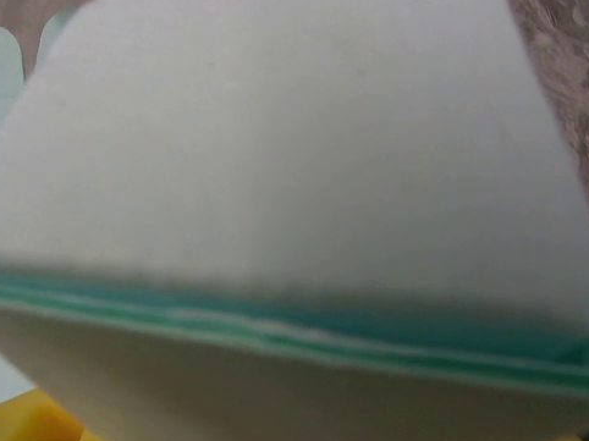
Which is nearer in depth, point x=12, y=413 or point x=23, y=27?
point x=12, y=413
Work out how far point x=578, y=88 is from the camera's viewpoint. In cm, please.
about 40.9 cm
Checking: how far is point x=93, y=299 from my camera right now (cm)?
about 4.0 cm
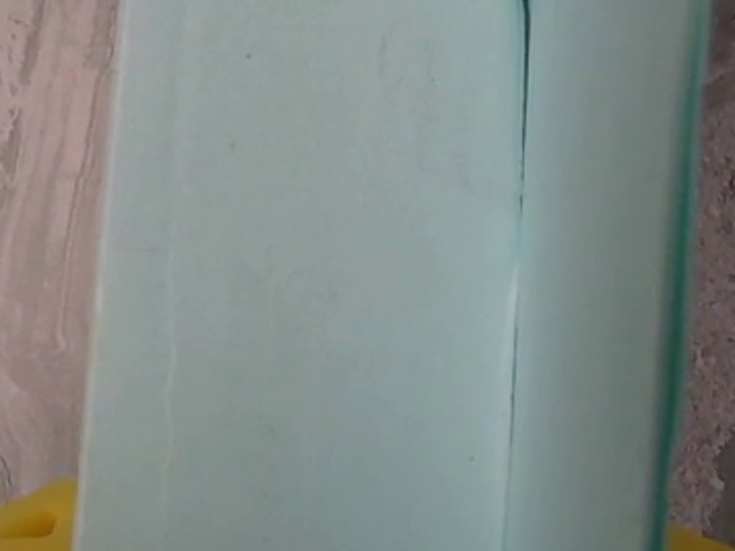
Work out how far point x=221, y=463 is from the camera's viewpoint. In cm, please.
about 6.5 cm
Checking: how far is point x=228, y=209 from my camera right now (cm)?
about 6.5 cm
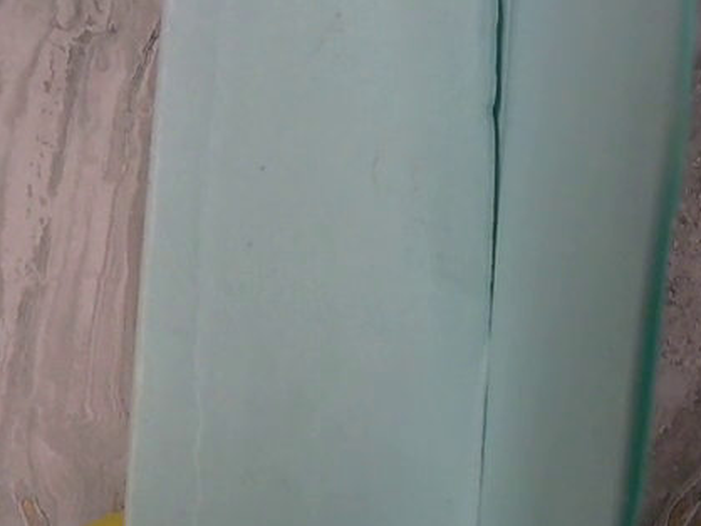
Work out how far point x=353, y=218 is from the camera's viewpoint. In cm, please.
about 6.8 cm
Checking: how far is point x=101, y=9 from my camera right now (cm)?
about 17.2 cm
